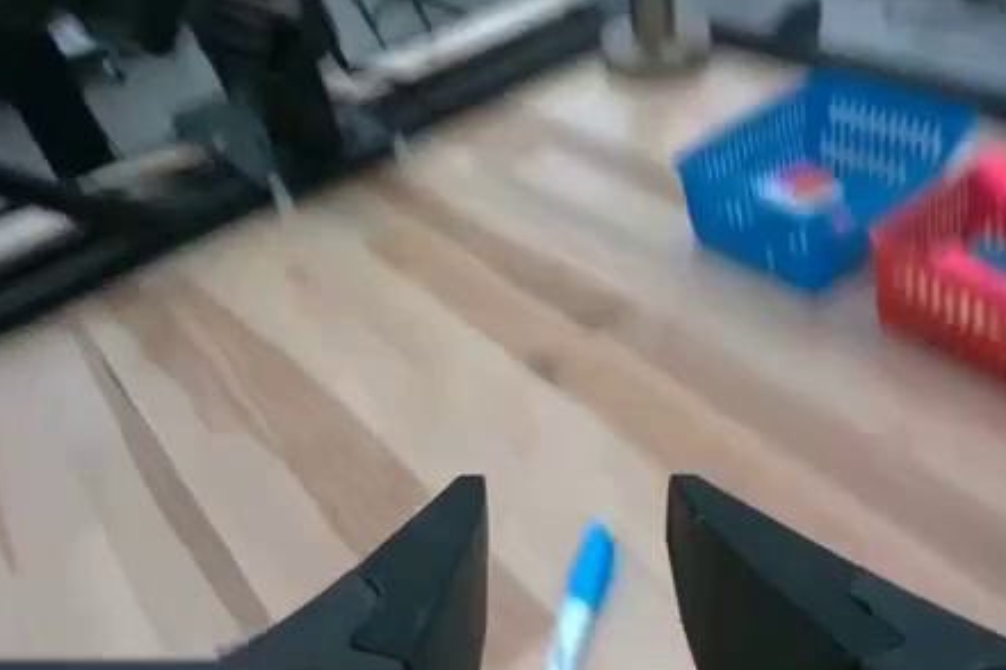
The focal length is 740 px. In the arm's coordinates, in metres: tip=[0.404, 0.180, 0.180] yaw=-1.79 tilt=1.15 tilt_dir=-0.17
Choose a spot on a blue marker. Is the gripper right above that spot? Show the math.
Blue marker: at (591, 570)
Spot straight below the gripper: below the image
Offset right in the image ≈ 0.005 m
Offset up in the image ≈ 0.095 m
Image right, in the arm's axes = (cos(yaw), sin(yaw)) = (cos(-1.79), sin(-1.79)) = (-0.217, -0.976)
Image up, in the arm's axes = (-sin(yaw), cos(yaw)) = (0.976, -0.217)
Move = offset right · image right + offset up · image up = 0.005 · (-0.217, -0.976) + 0.095 · (0.976, -0.217) = (0.092, -0.025) m
Target = tip + move = (0.404, 0.180) + (0.092, -0.025) = (0.496, 0.155) m
Distance to move = √(0.092² + (-0.025)²) = 0.095 m
Lined up (within 0.02 m)? 0.095 ≥ 0.02, so no
